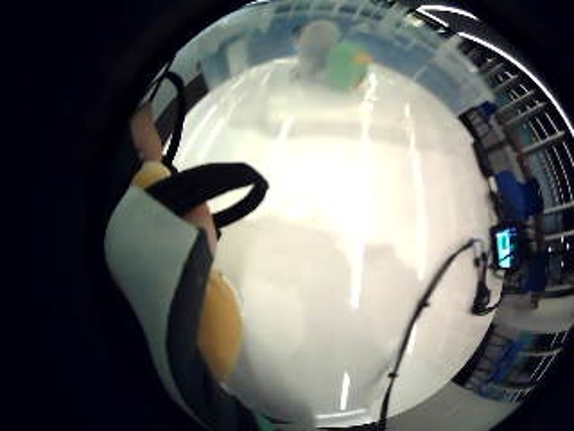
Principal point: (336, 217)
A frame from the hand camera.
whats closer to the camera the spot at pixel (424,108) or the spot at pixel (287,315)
The spot at pixel (287,315)

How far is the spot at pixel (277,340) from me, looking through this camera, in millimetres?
154 millimetres

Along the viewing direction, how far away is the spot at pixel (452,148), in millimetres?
279 millimetres

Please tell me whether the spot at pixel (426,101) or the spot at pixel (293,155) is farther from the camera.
The spot at pixel (426,101)

